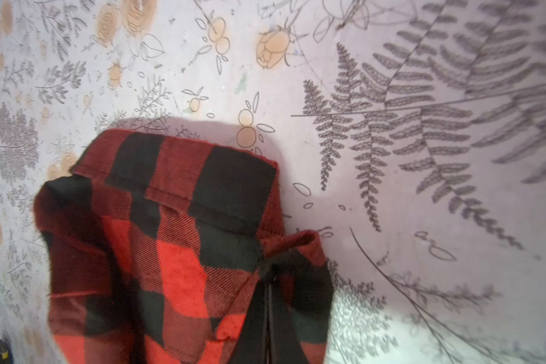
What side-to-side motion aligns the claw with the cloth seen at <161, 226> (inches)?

2.5in to the left

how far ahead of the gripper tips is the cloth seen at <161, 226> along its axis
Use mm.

roughly 40mm

